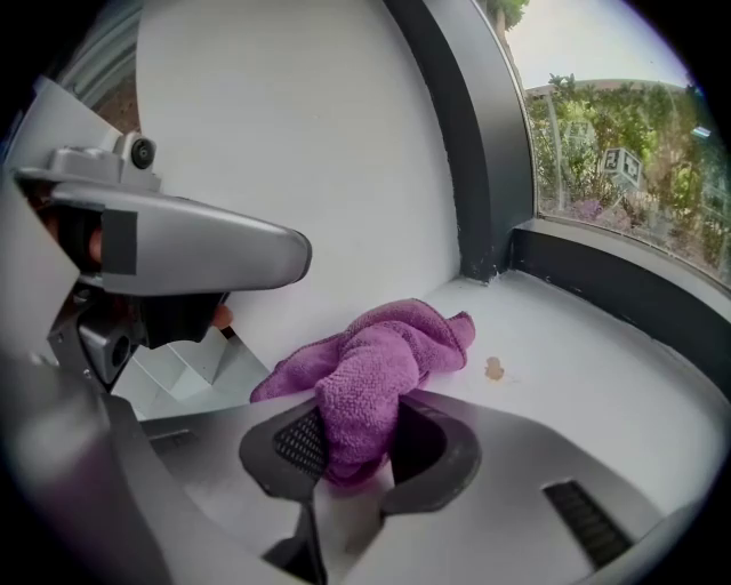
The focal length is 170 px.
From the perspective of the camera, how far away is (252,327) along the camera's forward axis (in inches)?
5.20

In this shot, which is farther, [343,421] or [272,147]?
[272,147]

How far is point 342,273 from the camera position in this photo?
0.145 m

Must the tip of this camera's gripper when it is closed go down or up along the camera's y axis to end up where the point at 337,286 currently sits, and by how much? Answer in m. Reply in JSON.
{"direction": "up", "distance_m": 0.063}

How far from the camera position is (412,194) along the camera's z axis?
140 mm

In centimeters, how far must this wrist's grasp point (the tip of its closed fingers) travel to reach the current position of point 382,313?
4.6

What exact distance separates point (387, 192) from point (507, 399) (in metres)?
0.174

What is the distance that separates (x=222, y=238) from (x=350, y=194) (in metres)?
0.107

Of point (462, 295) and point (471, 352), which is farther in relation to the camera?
point (462, 295)

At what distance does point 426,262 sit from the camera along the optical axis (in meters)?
0.174

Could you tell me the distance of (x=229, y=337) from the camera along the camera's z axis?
1.118 m

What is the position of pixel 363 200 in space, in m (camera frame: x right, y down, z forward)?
(-0.001, -0.077, 0.127)

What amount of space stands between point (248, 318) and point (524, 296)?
255 mm

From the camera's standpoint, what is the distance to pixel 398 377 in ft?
0.246

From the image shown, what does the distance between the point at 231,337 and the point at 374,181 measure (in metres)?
1.514

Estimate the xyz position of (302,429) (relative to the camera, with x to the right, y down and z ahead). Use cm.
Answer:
(-2.6, 5.4, 5.9)

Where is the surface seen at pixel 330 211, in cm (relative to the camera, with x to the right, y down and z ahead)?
(-2.7, -6.5, 12.2)

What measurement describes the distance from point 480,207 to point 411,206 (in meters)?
0.066

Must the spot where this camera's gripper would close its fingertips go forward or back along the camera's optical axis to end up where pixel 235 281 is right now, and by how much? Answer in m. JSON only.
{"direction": "back", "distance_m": 0.059}

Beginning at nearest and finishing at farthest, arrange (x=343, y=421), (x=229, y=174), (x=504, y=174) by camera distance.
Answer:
1. (x=343, y=421)
2. (x=229, y=174)
3. (x=504, y=174)

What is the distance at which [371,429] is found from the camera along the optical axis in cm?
6.3

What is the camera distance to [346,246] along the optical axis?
5.41 inches

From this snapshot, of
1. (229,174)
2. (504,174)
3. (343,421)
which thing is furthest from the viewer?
(504,174)

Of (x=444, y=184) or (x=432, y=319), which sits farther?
(x=444, y=184)

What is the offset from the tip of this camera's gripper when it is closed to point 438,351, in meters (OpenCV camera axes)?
(0.055, -0.017, 0.000)

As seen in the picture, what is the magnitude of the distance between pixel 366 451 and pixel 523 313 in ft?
0.528

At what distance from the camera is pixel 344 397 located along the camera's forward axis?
0.218ft
